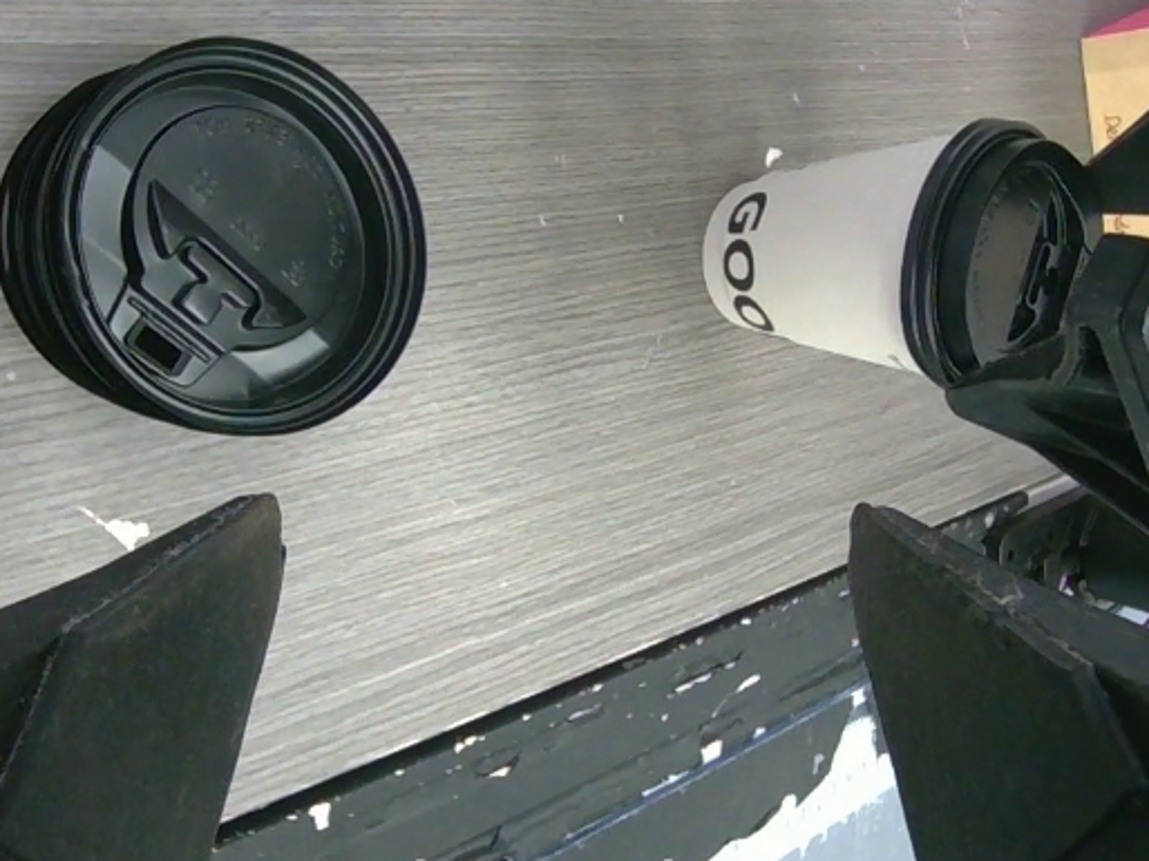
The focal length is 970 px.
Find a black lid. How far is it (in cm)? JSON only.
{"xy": [206, 233], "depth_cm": 22.3}
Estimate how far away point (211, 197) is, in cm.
22.3
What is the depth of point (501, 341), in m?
0.337
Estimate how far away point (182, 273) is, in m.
0.220
